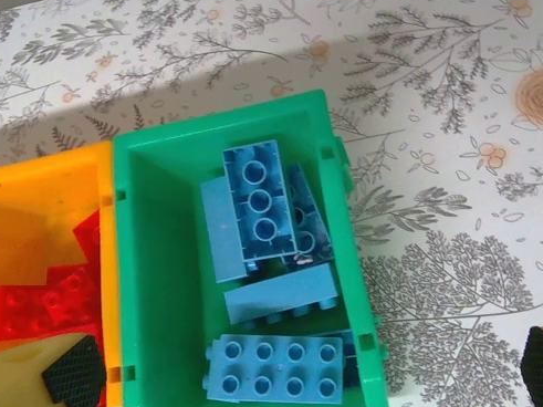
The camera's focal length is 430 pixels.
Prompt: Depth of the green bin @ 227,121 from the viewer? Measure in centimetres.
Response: Roughly 22.6 centimetres from the viewpoint.

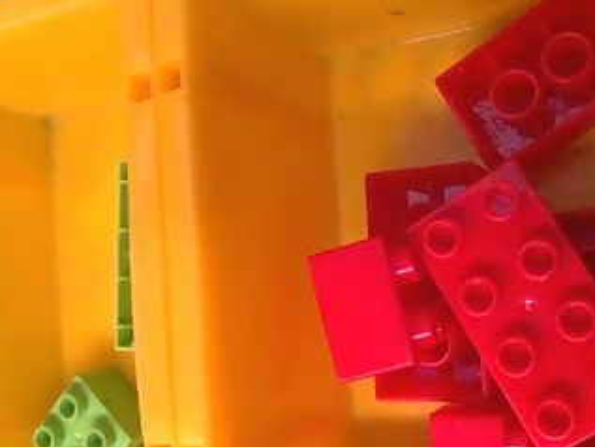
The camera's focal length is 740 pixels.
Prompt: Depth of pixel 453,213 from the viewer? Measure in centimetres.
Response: Roughly 17.3 centimetres from the viewpoint.

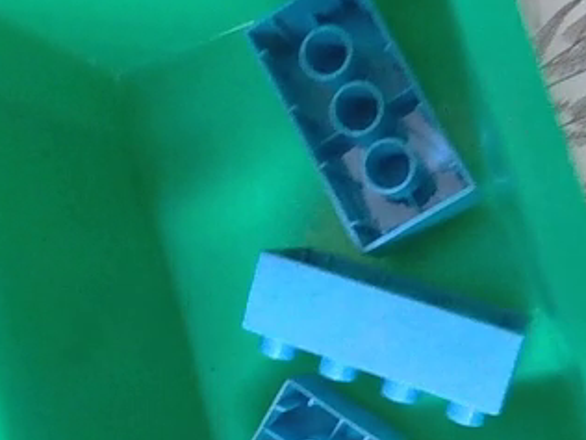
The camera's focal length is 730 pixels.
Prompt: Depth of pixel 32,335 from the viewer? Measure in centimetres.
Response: Roughly 15.2 centimetres from the viewpoint.

